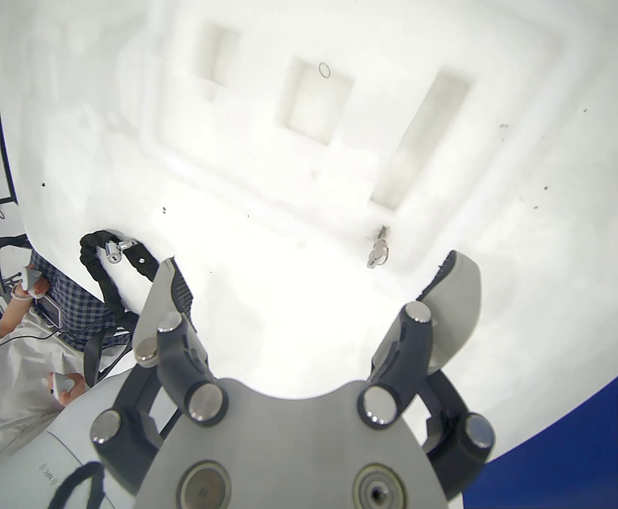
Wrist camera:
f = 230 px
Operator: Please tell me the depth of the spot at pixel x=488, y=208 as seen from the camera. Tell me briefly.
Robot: Its depth is about 17.8 centimeters.
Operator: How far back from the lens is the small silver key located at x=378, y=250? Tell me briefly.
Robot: Approximately 18.7 centimeters.
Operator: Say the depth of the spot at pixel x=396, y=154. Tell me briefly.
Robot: It's 16.1 centimeters away.
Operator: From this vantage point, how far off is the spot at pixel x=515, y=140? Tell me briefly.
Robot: Roughly 15.4 centimeters.
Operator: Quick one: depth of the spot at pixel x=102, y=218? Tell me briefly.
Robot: The camera is 36.6 centimeters from the spot at pixel x=102, y=218.
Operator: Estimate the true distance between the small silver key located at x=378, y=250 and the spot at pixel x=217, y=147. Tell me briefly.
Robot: They're about 17.9 centimeters apart.
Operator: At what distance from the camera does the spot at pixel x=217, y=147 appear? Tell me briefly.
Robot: It's roughly 22.1 centimeters from the lens.
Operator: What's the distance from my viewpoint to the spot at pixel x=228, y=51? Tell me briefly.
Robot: It's 17.7 centimeters away.
